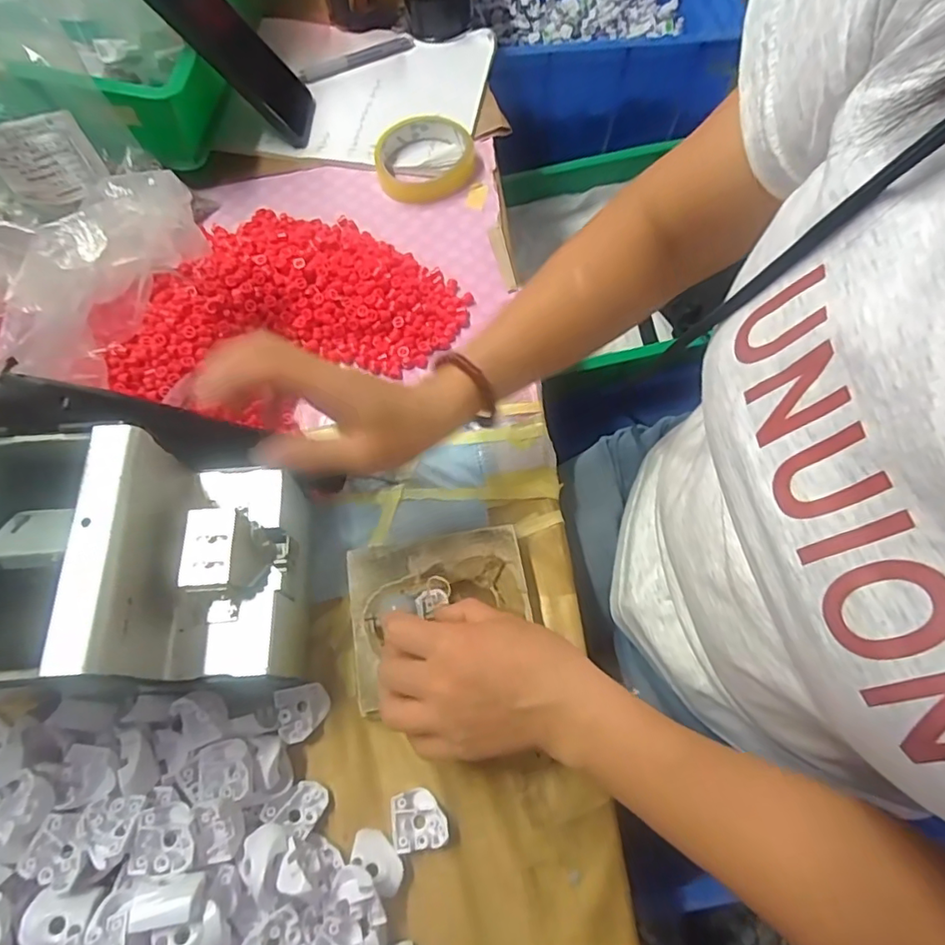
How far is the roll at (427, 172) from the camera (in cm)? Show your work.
Edge pixels: (374, 159), (476, 159)
Actual size ≈ 9.8 cm
Size in pixels = 476 - 374 = 102 px
Focal length ≈ 570 px
Distance from the camera = focal length × actual size / size in pixels = 570 × 9.8 / 102 = 54.8 cm
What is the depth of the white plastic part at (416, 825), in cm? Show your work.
Edge pixels: (420, 787), (420, 852)
Actual size ≈ 3.8 cm
Size in pixels = 852 - 787 = 65 px
Distance from the camera = focal length × actual size / size in pixels = 570 × 3.8 / 65 = 33.3 cm
